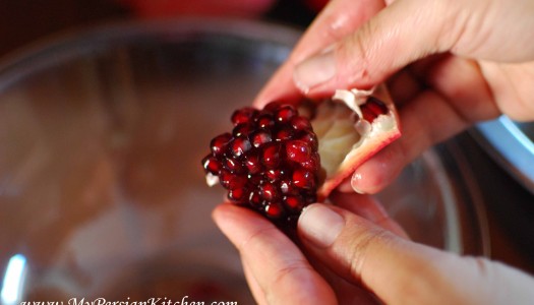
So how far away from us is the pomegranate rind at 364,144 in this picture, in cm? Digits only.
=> 29.9
